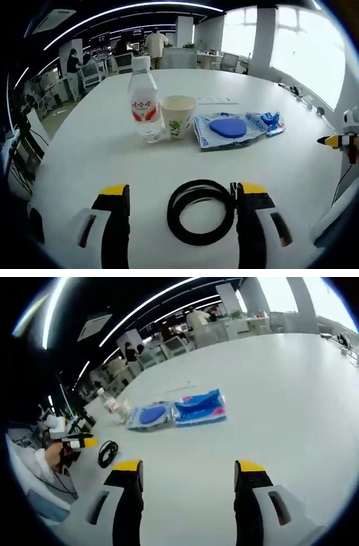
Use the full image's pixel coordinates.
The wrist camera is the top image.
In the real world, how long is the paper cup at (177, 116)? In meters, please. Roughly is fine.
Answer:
I'd guess 0.10m.
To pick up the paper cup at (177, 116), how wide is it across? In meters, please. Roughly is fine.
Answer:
I'd say 0.06m.
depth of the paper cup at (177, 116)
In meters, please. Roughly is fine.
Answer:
The depth is 0.22m.
